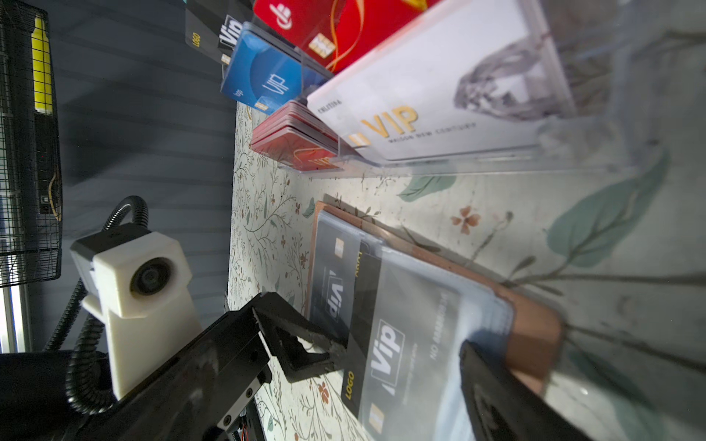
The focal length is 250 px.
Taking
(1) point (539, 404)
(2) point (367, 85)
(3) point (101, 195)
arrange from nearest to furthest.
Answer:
(1) point (539, 404), (2) point (367, 85), (3) point (101, 195)

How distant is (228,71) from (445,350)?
0.173 meters

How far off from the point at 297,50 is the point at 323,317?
0.154 m

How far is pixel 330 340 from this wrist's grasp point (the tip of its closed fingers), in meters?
0.064

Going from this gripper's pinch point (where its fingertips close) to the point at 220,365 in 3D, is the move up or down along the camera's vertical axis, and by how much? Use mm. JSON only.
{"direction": "down", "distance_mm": 43}

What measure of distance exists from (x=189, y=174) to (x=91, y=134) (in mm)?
176

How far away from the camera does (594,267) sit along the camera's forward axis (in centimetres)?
7.0

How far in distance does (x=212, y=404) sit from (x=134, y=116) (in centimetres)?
58.4

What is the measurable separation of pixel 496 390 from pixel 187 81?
693 millimetres

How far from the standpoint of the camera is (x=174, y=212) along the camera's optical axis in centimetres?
58.5

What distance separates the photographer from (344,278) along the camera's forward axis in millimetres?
156

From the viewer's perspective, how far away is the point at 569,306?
0.074 m

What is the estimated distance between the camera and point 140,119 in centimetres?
52.0

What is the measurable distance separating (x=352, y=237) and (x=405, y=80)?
0.092 m

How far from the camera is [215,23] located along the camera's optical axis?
0.454 feet

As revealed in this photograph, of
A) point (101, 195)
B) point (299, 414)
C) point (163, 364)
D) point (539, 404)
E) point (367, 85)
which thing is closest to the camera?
point (539, 404)

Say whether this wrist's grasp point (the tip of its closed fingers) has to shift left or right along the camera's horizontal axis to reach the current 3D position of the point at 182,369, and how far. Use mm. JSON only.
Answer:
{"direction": "left", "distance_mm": 48}

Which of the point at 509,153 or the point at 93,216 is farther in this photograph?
the point at 93,216

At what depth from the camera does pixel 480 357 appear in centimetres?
8.2

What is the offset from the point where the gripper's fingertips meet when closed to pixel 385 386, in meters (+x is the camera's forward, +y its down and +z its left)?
(0.029, 0.029, -0.024)

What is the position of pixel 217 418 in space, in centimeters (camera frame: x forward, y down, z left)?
(15.9, 12.2, 7.9)

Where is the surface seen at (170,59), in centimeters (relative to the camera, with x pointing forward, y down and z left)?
(52.7, -31.0, 36.1)

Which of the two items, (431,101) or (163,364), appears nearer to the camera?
(431,101)

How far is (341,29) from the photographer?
0.300 feet

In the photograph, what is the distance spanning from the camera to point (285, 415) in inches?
10.82

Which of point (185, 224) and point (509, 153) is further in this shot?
point (185, 224)

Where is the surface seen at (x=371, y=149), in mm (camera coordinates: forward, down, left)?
(123, -30, -16)
